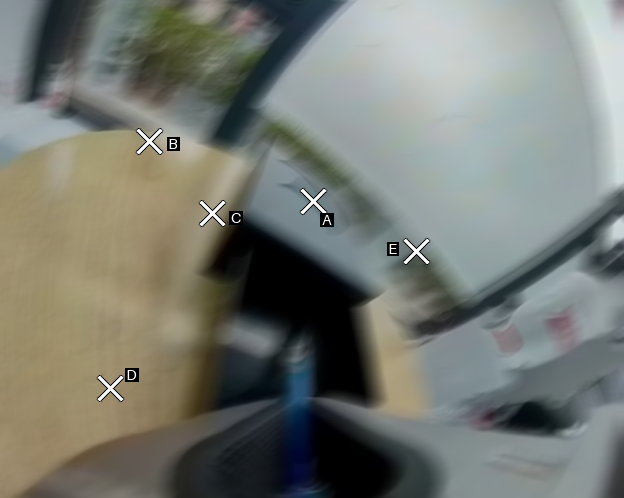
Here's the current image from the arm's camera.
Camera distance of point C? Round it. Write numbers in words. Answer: twenty-four centimetres
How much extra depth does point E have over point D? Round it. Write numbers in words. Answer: ninety-eight centimetres
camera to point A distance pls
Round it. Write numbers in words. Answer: twenty-five centimetres
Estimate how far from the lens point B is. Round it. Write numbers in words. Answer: twenty-four centimetres
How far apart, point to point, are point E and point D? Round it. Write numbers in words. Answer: one hundred eighteen centimetres
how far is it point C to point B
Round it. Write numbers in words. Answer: fifteen centimetres
